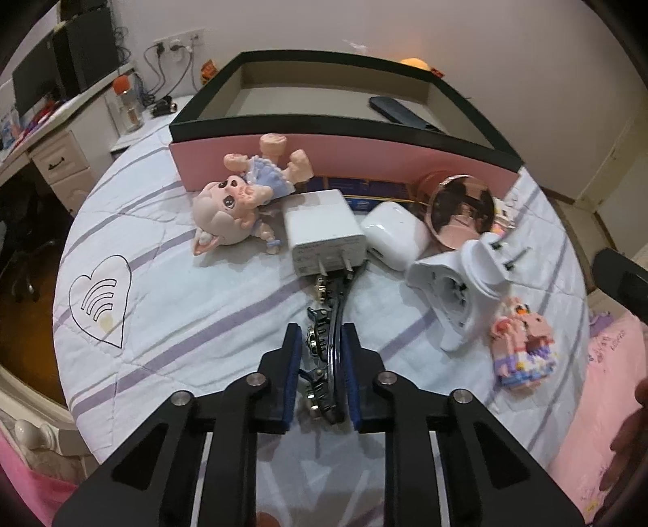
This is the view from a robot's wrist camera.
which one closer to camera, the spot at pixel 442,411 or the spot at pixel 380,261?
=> spot at pixel 442,411
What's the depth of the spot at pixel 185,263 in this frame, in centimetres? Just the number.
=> 13.8
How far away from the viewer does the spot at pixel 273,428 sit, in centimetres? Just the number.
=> 6.5
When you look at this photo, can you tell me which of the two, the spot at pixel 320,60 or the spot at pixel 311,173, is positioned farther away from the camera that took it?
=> spot at pixel 320,60
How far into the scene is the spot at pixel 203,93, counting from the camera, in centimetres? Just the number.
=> 16.4
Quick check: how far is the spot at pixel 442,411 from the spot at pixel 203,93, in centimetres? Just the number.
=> 26.4
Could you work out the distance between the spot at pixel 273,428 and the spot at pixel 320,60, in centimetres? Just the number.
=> 38.7
